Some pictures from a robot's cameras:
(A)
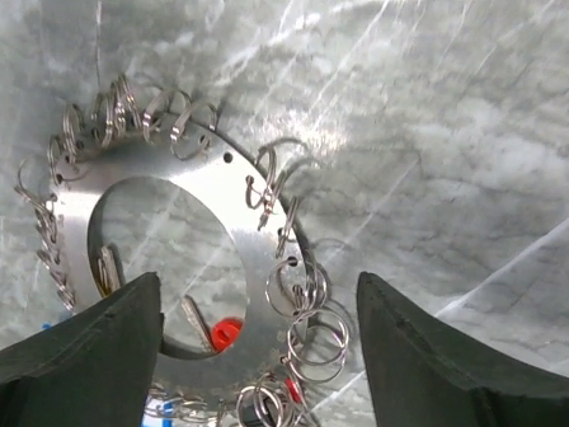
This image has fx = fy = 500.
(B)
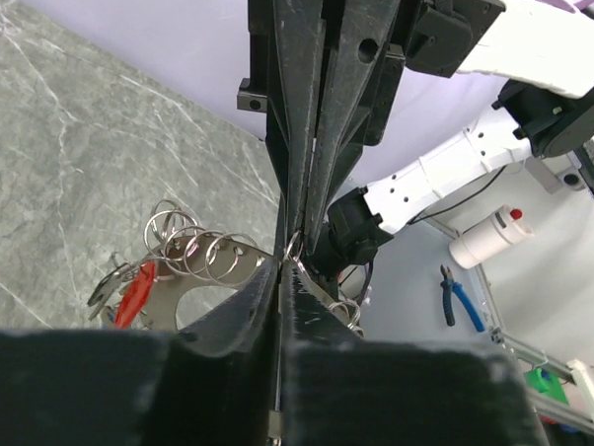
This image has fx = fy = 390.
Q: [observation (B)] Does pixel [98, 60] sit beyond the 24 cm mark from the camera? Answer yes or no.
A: yes
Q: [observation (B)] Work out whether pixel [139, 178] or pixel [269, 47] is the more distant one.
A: pixel [139, 178]
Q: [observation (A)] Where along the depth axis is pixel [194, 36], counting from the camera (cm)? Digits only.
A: 17.6
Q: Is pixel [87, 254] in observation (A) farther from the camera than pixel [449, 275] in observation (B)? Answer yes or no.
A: no
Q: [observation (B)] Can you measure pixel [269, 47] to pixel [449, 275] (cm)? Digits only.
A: 76.3
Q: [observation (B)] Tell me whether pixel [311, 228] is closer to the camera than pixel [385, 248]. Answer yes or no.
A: yes
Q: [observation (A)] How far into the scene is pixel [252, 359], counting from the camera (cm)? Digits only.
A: 21.5
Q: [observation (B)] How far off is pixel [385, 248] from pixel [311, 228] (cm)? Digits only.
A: 64.3
